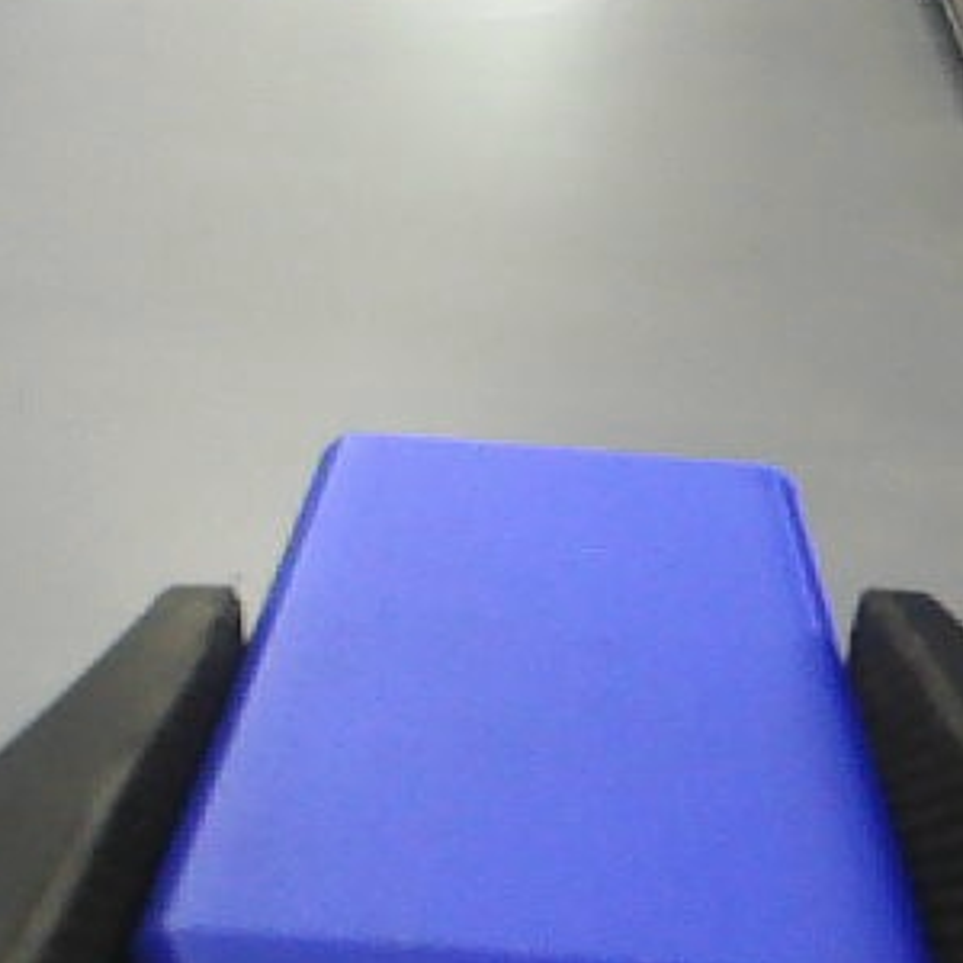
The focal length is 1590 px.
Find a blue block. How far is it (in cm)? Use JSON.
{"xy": [537, 858], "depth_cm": 10.1}
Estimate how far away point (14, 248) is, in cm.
186.3
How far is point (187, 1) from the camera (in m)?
2.373
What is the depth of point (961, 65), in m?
2.307
